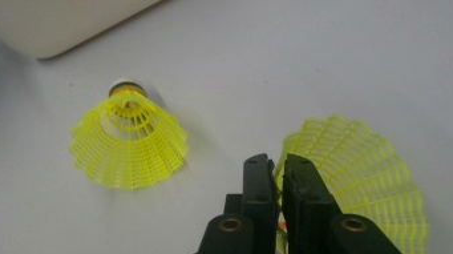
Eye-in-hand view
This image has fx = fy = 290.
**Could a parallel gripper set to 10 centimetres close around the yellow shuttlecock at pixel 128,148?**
Yes

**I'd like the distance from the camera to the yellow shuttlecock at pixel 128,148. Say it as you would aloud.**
Nineteen centimetres

